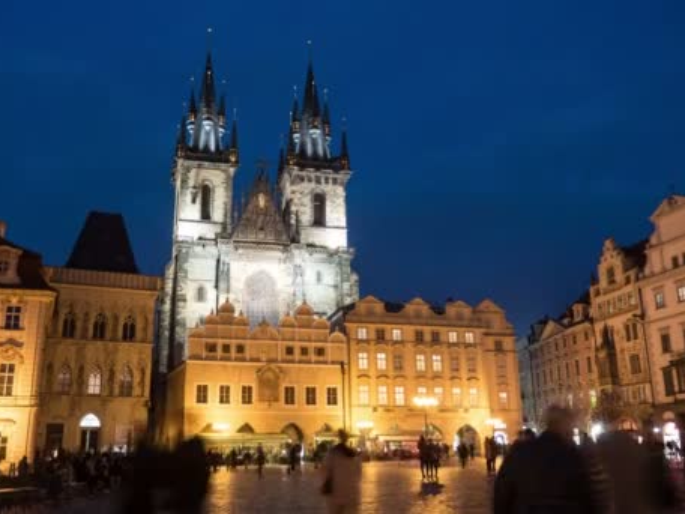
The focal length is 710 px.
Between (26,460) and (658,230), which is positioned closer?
(26,460)

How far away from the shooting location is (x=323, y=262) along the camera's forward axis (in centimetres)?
7132

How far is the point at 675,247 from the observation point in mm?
49488

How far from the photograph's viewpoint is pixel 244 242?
68442mm

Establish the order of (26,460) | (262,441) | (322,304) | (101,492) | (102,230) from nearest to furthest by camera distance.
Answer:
(101,492), (26,460), (262,441), (102,230), (322,304)

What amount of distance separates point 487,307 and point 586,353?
9500 millimetres

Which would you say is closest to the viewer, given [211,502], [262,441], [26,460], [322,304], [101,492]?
[211,502]

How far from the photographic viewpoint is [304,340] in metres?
54.8

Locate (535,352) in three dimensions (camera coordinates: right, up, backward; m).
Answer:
(20.47, -10.15, -77.11)

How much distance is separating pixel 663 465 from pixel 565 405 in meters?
2.42

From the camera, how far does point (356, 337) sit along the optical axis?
186 ft

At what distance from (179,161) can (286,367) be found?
30140 mm

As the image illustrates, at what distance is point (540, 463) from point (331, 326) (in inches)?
2330

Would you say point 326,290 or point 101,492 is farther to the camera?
point 326,290

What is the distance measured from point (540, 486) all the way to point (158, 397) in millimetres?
59819

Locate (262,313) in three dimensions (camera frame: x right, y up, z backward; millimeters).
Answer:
(-7781, -5443, -68542)

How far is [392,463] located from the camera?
42646mm

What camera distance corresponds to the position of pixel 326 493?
9.08 m

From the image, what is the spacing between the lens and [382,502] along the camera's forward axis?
16.9 meters

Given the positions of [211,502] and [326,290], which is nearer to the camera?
[211,502]

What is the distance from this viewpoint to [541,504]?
16.4 feet

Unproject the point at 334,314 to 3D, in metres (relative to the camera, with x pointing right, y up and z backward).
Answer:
(-0.78, -5.29, -65.25)

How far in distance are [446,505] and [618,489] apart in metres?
9.29
